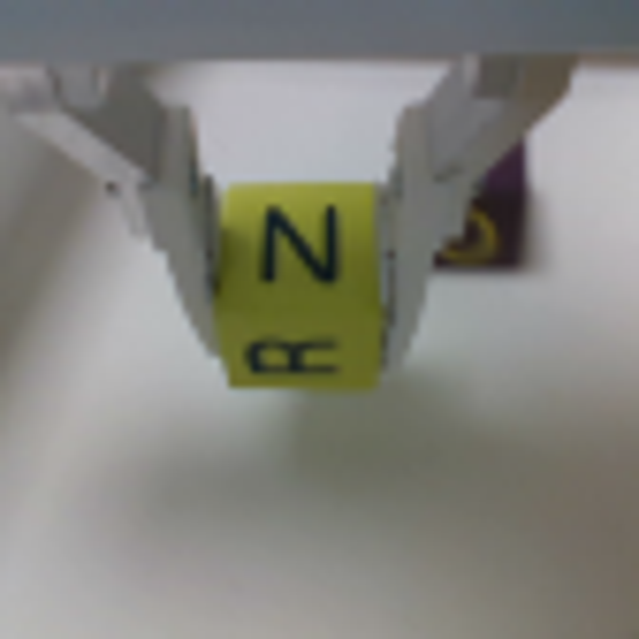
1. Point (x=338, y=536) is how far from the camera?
20.3 cm
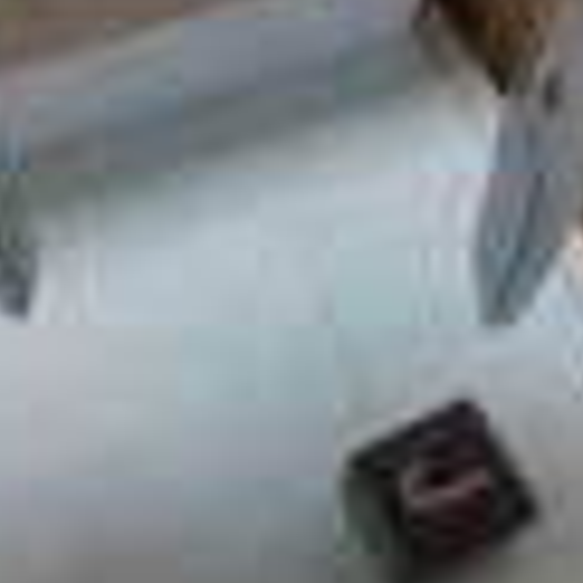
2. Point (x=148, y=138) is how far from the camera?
33.1 cm
